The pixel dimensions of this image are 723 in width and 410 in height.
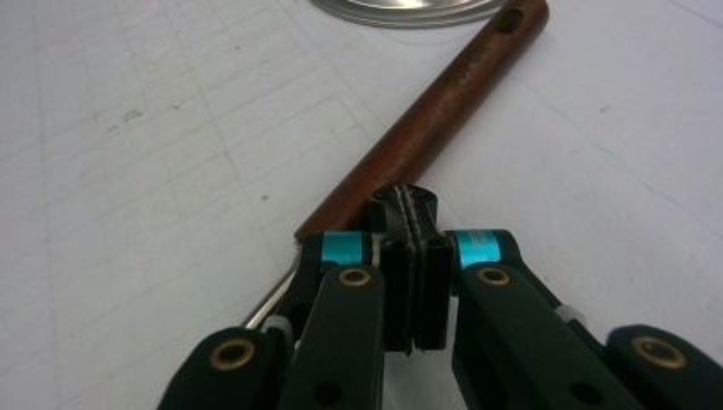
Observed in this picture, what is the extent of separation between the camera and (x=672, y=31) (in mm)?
133

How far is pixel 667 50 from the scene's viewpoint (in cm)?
12.9

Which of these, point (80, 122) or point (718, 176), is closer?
point (718, 176)

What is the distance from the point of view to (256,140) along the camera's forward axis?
0.138m

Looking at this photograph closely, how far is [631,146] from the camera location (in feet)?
0.368

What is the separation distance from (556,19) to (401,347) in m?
0.142

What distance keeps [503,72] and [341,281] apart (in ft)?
0.330

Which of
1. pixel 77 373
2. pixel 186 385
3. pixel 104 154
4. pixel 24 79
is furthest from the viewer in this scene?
pixel 24 79

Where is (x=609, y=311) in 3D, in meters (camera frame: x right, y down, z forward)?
(0.061, 0.026, 0.090)

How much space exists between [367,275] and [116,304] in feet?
0.294

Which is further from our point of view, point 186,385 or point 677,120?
point 677,120

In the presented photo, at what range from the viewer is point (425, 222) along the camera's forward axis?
81mm

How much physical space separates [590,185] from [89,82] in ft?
0.707

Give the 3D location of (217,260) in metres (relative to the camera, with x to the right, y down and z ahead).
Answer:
(-0.045, 0.017, 0.115)

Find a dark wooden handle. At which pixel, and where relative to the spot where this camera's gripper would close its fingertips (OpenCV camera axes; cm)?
(444,103), offset (1.8, -3.9, 0.6)

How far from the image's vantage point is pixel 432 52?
0.147m

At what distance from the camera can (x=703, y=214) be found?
9.8 centimetres

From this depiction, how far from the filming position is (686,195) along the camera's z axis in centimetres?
10.1
